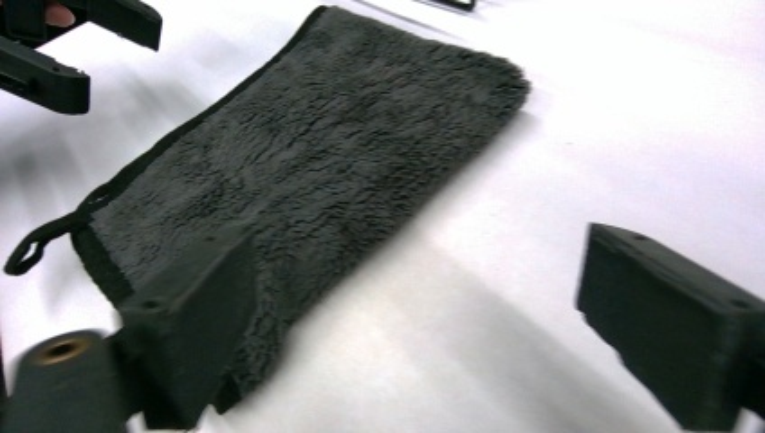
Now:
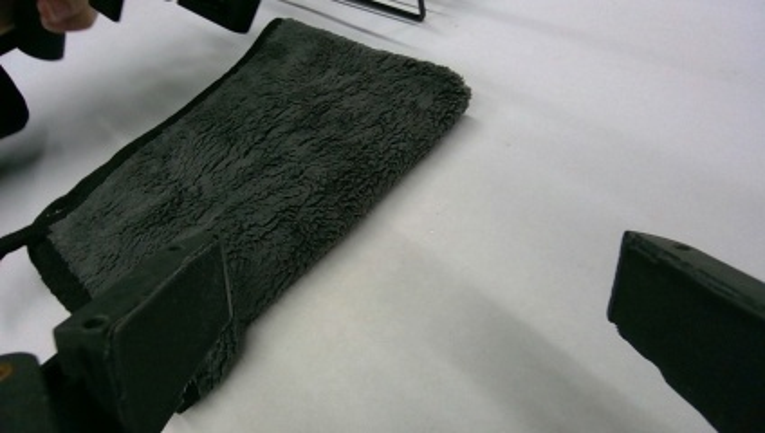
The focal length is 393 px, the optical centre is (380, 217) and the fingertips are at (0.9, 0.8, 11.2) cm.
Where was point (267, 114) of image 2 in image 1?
[312, 105]
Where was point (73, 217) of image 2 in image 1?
[114, 205]
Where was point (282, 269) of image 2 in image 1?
[329, 269]
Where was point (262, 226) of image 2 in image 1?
[309, 222]
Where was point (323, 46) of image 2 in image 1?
[370, 34]
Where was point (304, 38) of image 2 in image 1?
[349, 27]
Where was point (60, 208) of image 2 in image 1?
[102, 195]
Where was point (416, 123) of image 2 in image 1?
[471, 118]
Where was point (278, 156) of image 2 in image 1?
[323, 149]
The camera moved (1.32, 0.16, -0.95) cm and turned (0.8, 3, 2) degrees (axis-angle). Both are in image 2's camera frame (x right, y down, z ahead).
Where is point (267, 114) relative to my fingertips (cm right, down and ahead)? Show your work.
Match in image 1: (312, 105)
Lens distortion: small
Corrected for the turn = (312, 105) rotated by (-0.8, -3, -2) degrees = (287, 113)
Shift in x = 287 − 267 = 20 px
Pixels from centre = 287 − 380 = -93 px
Depth = (focal length × move right − pixels from centre × move ahead) ÷ shift = (393 × 1.32 − (-93) × (-0.95)) ÷ 20 = (518.76 − 88.35) ÷ 20 = 430.41 ÷ 20 = 21.5 cm
Right of the camera = (x − centre x) × depth ÷ focal length = (267 − 380) × 21.5 ÷ 393 = -6.2 cm
Down from the camera = (y − centre y) × depth ÷ focal length = (114 − 217) × 21.5 ÷ 393 = -5.6 cm
From the fingertips = (right, down, depth) − fingertips = (-6.2, -5.6, 21.5) − (0.9, 0.8, 11.2) = (-7.1, -6.4, 10.3) cm
If I closed now, would that point be between the fingertips? no
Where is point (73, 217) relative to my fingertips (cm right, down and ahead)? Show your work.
Match in image 1: (114, 205)
Lens distortion: small, but there's too little parallax to triangulate reliably
Estimated depth ≈ 20.6 cm
Right of the camera ≈ -16.3 cm
Down from the camera ≈ 0.0 cm
From the fingertips = (right, down, depth) − fingertips = (-16.3, 0.0, 20.6) − (0.9, 0.8, 11.2) = (-17.2, -0.8, 9.4) cm
If I closed now, would that point be between the fingertips? no
